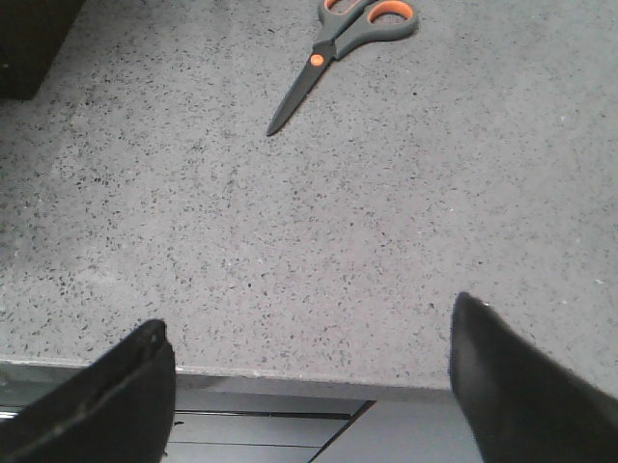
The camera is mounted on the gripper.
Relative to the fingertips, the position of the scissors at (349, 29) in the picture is higher.
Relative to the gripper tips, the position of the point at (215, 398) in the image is lower.
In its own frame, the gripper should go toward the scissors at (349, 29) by 2.9 centimetres to the right and 8.0 centimetres up.
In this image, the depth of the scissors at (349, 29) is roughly 39.0 centimetres.
